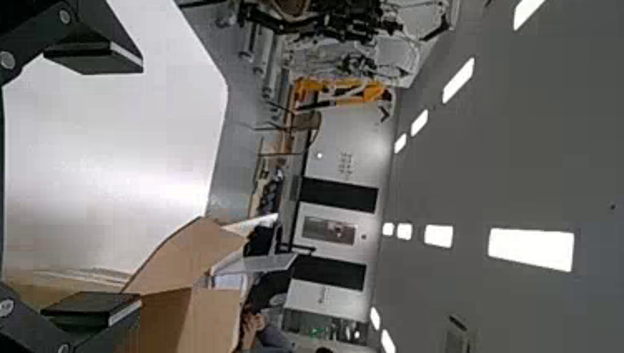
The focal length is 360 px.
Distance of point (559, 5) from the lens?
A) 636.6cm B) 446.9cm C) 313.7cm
C
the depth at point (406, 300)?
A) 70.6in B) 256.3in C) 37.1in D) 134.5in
B
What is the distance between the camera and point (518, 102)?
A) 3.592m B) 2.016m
A
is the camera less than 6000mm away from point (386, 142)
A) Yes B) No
B
